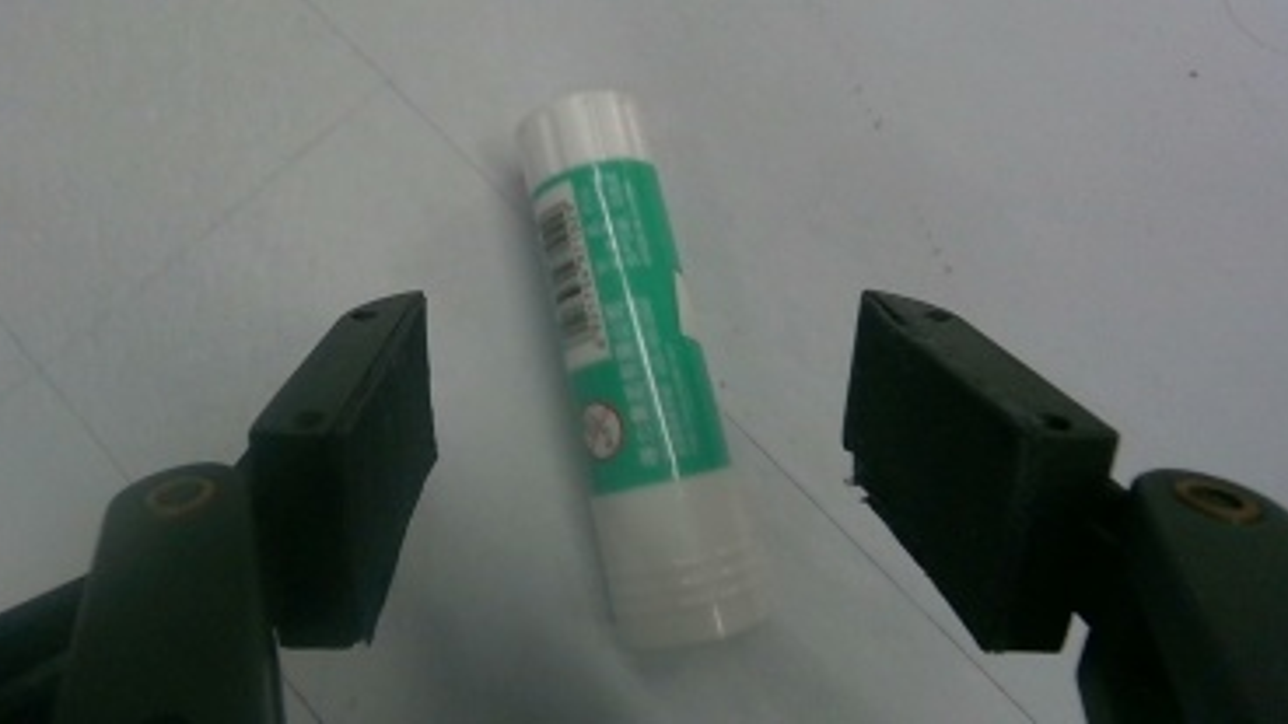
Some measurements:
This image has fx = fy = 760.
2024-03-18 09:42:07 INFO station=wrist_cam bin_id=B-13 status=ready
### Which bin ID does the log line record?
The log line records bin ID B-13.

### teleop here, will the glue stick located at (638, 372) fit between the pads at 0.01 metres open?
nope

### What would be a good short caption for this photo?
Glue stick between open gripper fingers

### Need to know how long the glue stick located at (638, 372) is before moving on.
~0.096 metres

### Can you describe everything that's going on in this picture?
A white tube with a green label, which looks like a glue stick, lies on a pale, lightly marked surface. Its label has a barcode, some small printed text and a round symbol. Two dark gripper fingers reach in from the left and right, one on each side of the tube without touching it.

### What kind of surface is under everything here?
It is a plain, pale greyish-white surface with a few thin lines and small specks on it.

